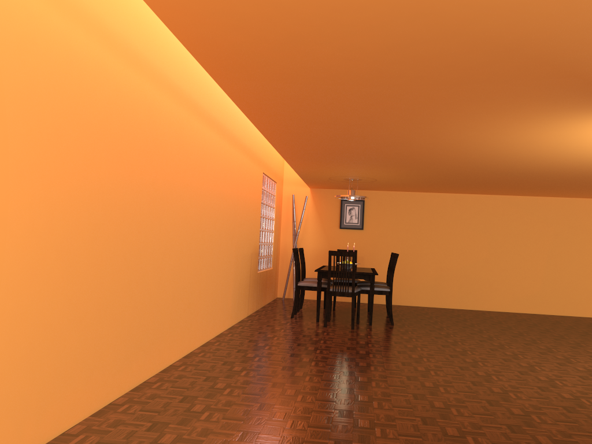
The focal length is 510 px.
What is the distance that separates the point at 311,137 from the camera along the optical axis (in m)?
4.12

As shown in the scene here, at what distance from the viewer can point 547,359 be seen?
4.25 m

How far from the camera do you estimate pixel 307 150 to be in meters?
4.70

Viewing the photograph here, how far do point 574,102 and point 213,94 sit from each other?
2600 mm

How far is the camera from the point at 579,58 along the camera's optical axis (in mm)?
2193

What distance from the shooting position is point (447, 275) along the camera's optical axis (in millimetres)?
7641

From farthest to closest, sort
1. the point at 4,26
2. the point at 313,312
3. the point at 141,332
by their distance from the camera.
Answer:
the point at 313,312, the point at 141,332, the point at 4,26

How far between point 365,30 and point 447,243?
20.0ft

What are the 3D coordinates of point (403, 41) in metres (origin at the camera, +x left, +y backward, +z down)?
(-0.44, -2.10, -0.74)

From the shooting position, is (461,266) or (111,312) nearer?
(111,312)

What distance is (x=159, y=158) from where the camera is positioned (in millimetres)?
3128

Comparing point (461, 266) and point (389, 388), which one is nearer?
point (389, 388)

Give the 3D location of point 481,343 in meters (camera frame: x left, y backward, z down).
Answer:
(-1.76, -4.87, 1.15)

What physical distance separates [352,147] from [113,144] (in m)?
2.38

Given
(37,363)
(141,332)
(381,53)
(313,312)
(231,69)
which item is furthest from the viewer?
(313,312)

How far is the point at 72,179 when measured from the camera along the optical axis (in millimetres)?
2197

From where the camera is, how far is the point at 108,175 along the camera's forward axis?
2.51m

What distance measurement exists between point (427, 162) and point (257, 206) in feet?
6.91

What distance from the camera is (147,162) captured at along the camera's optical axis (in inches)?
116

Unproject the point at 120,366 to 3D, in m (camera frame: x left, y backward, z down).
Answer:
(0.93, -2.73, 0.77)

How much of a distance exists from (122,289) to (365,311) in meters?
4.56

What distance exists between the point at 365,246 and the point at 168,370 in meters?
4.90

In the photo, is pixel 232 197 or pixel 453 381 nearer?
pixel 453 381
